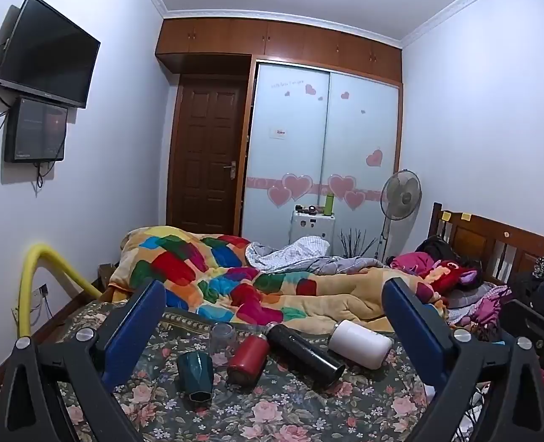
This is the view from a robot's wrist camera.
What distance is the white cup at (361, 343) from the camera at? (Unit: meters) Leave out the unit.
0.51
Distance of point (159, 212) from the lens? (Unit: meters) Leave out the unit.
3.01
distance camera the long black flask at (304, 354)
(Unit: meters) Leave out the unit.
0.49
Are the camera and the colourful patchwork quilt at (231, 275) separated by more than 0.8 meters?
Yes.
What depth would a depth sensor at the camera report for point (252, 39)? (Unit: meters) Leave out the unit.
2.05
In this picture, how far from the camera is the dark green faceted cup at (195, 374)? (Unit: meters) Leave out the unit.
0.40
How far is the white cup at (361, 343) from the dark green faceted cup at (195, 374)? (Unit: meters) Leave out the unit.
0.35
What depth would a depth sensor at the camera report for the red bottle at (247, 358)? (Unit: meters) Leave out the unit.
0.47
